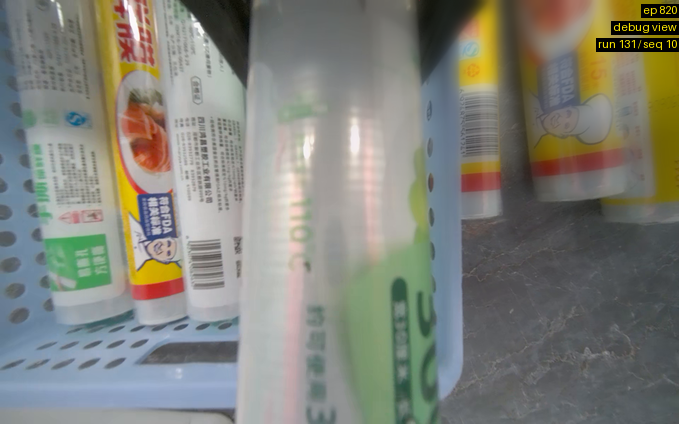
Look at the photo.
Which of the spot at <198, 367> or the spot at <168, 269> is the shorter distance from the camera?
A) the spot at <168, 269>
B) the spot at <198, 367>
B
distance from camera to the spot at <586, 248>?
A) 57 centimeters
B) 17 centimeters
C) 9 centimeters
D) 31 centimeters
B
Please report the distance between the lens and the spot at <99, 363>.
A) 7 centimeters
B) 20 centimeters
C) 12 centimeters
C
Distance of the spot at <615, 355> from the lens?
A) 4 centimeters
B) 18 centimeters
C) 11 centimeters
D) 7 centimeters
B
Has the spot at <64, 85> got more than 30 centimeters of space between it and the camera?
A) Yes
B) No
B
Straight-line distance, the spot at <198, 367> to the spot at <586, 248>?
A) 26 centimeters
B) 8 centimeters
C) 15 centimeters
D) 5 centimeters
A
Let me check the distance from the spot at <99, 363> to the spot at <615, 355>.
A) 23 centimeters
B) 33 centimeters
B
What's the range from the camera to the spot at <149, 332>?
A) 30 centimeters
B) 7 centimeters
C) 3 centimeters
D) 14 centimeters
D
